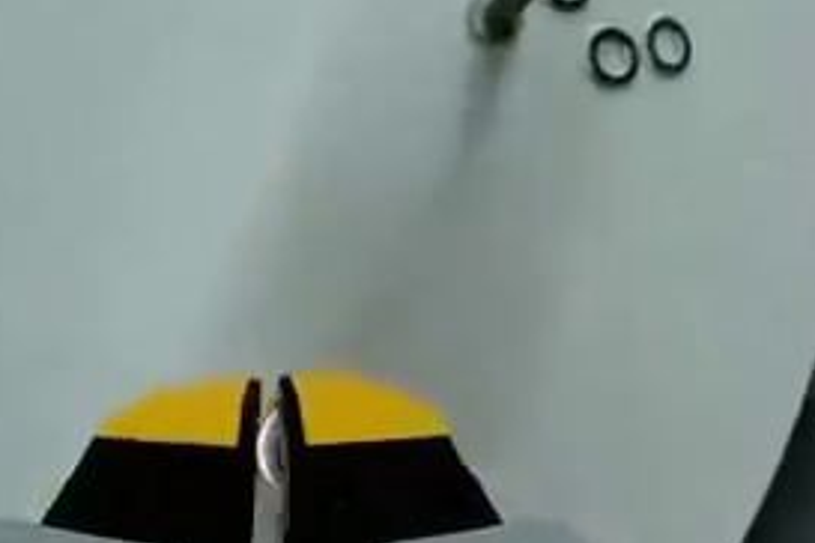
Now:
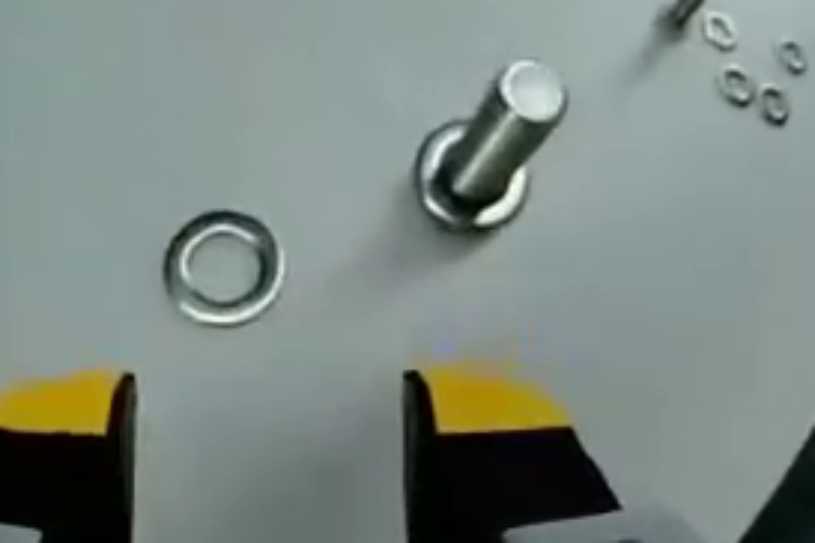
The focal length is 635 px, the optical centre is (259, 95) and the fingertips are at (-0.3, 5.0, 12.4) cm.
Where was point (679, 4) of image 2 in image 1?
[500, 7]
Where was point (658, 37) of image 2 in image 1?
[488, 51]
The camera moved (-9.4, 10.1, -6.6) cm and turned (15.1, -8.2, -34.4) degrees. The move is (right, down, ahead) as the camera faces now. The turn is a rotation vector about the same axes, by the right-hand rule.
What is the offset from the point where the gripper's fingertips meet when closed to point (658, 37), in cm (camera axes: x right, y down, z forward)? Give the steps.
In image 1: (488, 51)
Lens distortion: large, but it mostly cancels out here
Without the rotation = (488, 51) rotated by (-15.1, 8.2, 34.4) degrees = (536, 396)
Parallax in y = 396 - 37 = 359 px
Pixels from centre = 396 - 95 = 301 px
Depth = (focal length * move down - pixels from centre * move ahead) / parallax = (635 * 10.1 - 301 * (-6.6)) / 359 = (6413.5 - (-1986.6)) / 359 = 8400.1 / 359 = 23.4 cm
Right of the camera ~ 17.2 cm
Down from the camera ~ -2.5 cm
From the fingertips = (right, down, depth) - fingertips = (17.2, -2.5, 23.4) - (-0.3, 5.0, 12.4) = (17.5, -7.5, 11.0) cm
Between the fingers? no
